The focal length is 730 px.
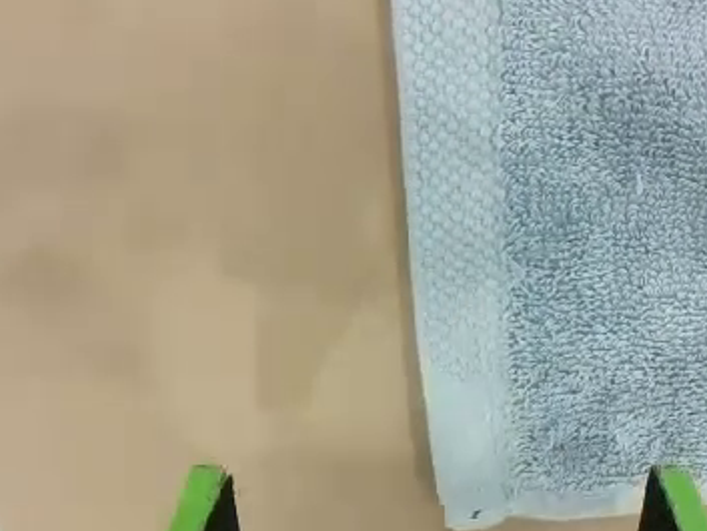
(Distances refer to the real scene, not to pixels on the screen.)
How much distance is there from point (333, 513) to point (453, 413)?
4.1 centimetres

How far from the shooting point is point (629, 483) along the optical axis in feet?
0.506

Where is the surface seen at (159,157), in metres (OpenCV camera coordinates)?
(-0.040, -0.022, 0.144)

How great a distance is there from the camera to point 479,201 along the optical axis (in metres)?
0.138

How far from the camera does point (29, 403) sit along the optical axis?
0.172 meters

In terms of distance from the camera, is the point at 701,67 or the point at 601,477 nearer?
the point at 701,67

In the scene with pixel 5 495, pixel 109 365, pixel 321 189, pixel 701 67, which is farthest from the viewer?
pixel 5 495

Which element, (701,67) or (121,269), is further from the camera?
(121,269)

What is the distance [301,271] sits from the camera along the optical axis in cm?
14.8

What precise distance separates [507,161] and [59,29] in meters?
0.095

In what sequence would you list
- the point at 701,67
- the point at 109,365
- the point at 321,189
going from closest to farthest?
1. the point at 701,67
2. the point at 321,189
3. the point at 109,365

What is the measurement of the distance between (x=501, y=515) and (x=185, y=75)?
0.120 metres

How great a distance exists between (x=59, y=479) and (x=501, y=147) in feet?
0.464

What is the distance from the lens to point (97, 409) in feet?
0.555

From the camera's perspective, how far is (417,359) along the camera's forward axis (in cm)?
15.1

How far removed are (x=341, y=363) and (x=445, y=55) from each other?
67mm

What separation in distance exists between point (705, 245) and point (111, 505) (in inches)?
6.23

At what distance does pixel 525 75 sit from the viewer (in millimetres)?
128

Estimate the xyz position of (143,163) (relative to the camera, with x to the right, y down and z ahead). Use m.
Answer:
(-0.044, -0.021, 0.145)

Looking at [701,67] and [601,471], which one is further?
[601,471]

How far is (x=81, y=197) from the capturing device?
150 mm

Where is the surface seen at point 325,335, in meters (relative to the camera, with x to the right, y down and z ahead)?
(-0.006, 0.015, 0.153)

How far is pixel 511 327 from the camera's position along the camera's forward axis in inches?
5.72
